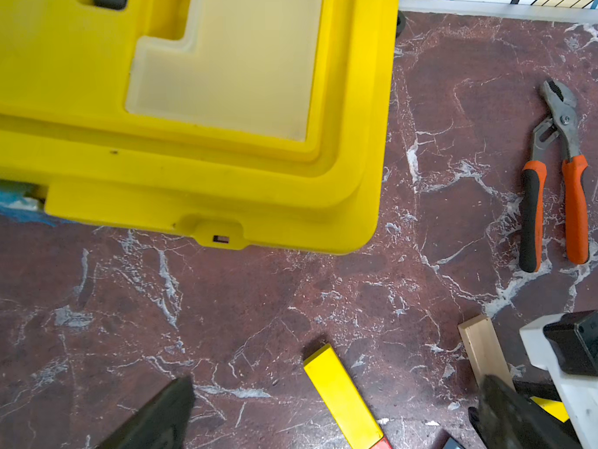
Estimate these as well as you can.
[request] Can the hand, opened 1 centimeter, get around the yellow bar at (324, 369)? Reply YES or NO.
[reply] NO
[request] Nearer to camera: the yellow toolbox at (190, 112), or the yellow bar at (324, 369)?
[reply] The yellow toolbox is the nearer one.
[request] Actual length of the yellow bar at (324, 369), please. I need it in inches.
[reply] I'd guess 3.7 inches.
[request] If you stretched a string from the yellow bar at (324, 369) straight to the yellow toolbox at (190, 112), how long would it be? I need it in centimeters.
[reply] Somewhere around 23.1 centimeters.
